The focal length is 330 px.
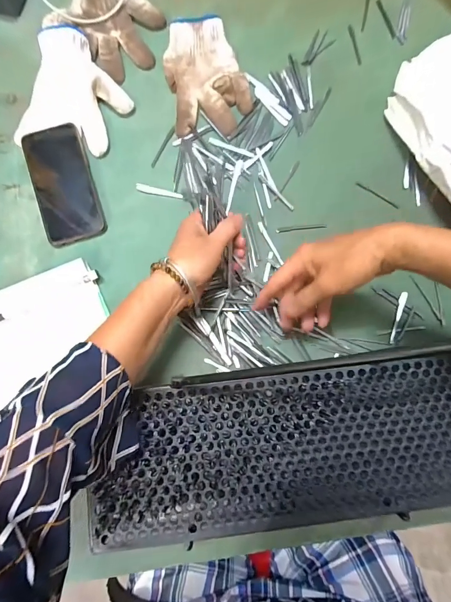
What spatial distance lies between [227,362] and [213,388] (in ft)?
0.220

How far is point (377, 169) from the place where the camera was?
0.455 m

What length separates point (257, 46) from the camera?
0.489m

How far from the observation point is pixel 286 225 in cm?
43.8

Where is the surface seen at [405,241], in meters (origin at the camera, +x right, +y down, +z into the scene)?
(0.149, -0.049, 0.270)

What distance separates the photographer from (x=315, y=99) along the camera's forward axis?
471mm

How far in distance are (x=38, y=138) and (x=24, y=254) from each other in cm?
16.4

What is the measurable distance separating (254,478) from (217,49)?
0.566 meters

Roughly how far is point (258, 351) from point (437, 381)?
0.191 m

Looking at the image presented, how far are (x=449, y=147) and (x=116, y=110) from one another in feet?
1.443

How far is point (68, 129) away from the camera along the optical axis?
45.3cm

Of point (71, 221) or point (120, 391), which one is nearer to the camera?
point (120, 391)

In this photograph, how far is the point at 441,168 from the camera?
40.5 centimetres

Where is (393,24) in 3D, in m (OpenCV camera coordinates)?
(0.252, -0.415, 0.492)

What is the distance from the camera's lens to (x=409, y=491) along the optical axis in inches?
12.44

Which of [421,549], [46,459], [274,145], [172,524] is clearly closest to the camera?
[46,459]

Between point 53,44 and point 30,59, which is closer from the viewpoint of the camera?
point 53,44

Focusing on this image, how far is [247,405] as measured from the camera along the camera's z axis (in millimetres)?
331

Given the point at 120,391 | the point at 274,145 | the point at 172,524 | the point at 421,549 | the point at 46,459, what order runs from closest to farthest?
the point at 46,459 → the point at 120,391 → the point at 172,524 → the point at 274,145 → the point at 421,549

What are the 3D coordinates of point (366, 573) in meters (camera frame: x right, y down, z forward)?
(0.165, 0.318, 0.380)

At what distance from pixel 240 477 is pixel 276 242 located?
28.0 centimetres

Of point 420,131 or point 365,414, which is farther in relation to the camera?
point 420,131

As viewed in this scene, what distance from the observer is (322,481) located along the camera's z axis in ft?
1.043
